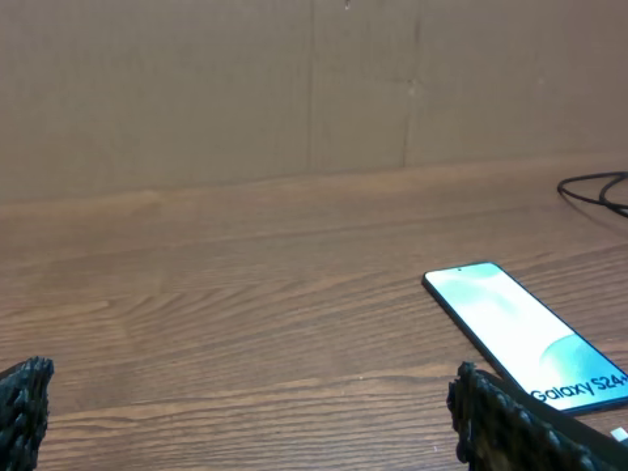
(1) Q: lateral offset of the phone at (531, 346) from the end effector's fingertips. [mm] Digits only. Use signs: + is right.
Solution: 200
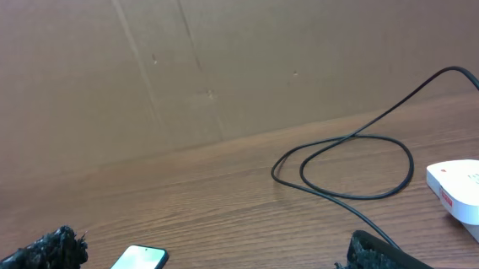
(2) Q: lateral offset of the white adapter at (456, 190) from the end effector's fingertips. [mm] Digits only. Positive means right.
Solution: 228
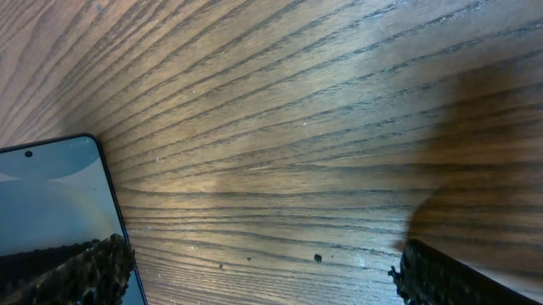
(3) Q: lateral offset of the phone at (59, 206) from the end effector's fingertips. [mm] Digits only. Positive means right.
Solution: -127
